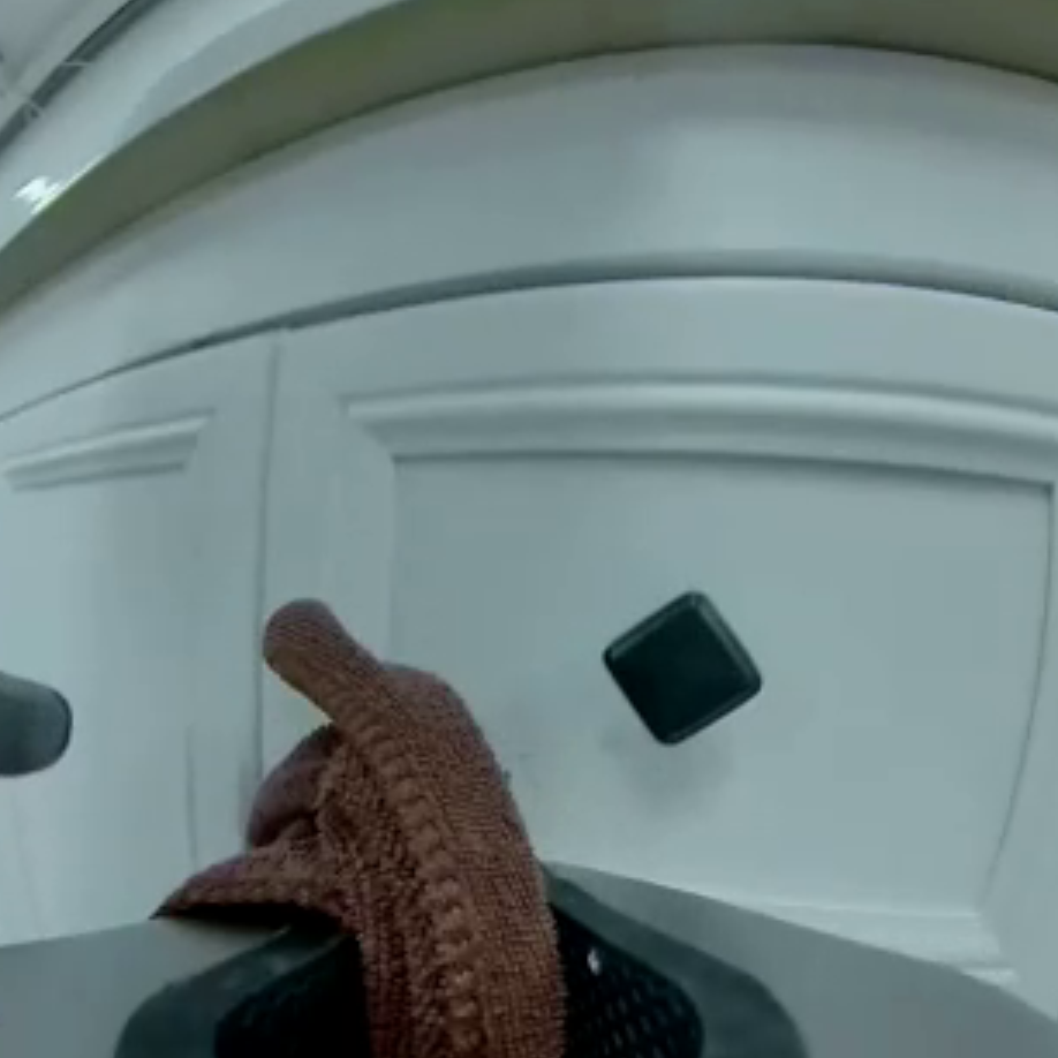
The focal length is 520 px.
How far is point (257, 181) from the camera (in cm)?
18.3
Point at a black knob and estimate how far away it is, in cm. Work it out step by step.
Position in the image: (686, 669)
Opposite edges: (631, 703), (735, 634)
Apparent size = sqrt((735 - 631)**2 + (703 - 634)**2) = 125 px
True size ~ 2.9 cm
Distance = focal length * true size / apparent size = 520 * 2.9 / 125 = 12.1 cm
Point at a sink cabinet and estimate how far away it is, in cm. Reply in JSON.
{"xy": [793, 509], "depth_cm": 11.7}
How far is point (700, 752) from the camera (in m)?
0.13
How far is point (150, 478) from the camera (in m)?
0.21
